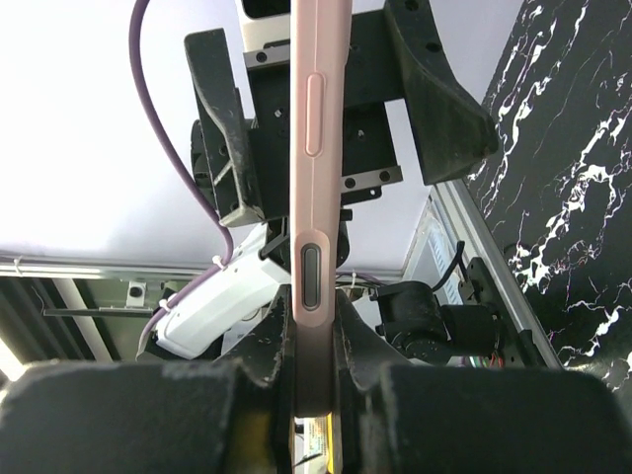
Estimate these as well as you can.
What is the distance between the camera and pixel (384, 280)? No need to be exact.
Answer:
About 87 cm
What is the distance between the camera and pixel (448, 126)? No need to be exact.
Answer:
About 15 cm
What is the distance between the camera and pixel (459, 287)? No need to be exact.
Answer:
About 56 cm
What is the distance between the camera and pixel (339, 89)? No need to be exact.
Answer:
About 9 cm
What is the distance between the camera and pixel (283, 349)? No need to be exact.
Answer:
About 9 cm
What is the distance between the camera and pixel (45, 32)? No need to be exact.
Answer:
About 51 cm
